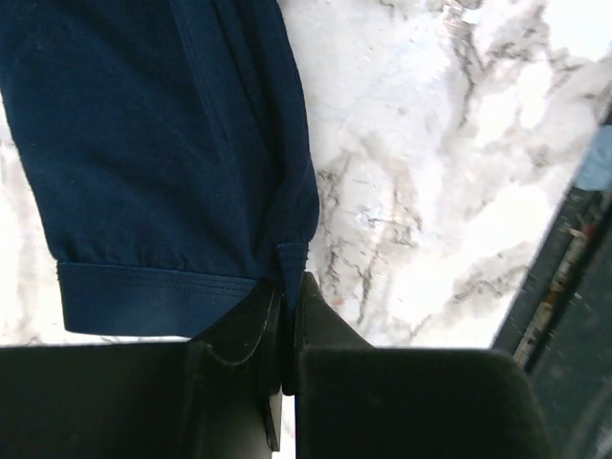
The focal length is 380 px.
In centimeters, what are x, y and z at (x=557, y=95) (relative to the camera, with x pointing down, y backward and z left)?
(-6.2, -16.4, -11.1)

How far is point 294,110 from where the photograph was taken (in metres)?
0.162

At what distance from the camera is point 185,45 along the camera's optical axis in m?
0.155

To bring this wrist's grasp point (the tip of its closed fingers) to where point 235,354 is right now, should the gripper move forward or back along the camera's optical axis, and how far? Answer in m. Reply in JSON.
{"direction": "back", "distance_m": 0.083}

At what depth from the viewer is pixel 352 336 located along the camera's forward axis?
8.0 centimetres

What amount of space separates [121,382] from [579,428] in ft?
0.936

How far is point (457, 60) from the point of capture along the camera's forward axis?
160mm

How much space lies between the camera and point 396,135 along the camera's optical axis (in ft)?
0.561

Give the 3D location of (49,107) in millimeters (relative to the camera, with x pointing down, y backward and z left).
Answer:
(-57, -167, 117)

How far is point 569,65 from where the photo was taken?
6.31 inches

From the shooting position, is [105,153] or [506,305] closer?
[105,153]

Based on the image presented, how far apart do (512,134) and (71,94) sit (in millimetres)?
200

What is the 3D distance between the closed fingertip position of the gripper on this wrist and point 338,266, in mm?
49

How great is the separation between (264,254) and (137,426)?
0.142 meters

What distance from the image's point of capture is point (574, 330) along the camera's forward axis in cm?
20.6

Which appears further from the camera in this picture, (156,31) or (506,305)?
(506,305)

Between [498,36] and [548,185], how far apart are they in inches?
2.84

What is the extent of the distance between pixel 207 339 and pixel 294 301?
0.032 meters

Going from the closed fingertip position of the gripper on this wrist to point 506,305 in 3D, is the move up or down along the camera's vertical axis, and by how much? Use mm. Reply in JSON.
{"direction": "down", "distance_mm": 20}

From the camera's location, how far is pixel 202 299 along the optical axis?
7.24 inches

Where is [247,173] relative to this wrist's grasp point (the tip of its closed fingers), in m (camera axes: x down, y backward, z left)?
(-0.045, -0.015, 0.021)

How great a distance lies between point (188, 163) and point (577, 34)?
17.6 cm

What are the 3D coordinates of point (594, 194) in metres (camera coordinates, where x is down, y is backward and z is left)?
(-0.021, -0.194, -0.150)

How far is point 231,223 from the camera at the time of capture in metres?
0.174
